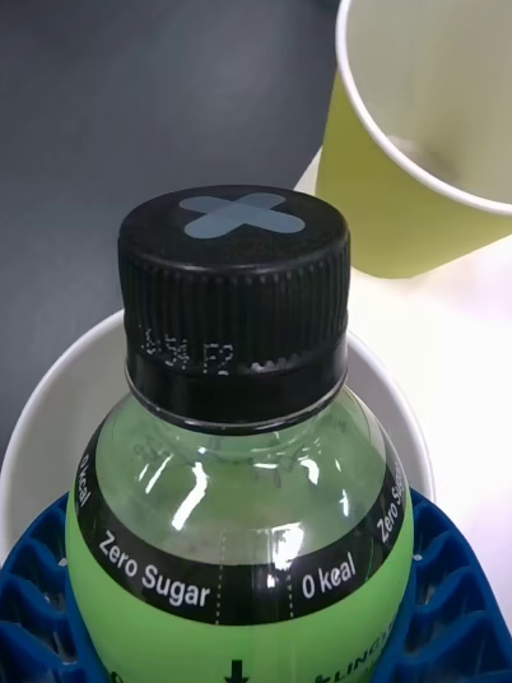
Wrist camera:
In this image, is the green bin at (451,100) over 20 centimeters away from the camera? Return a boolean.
True
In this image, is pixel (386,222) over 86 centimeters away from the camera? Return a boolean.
False
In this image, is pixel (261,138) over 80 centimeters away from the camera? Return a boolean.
True
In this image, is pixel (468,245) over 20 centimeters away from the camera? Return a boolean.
True
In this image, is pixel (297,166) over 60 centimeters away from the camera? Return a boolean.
True
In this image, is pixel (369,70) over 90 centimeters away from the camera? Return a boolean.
False
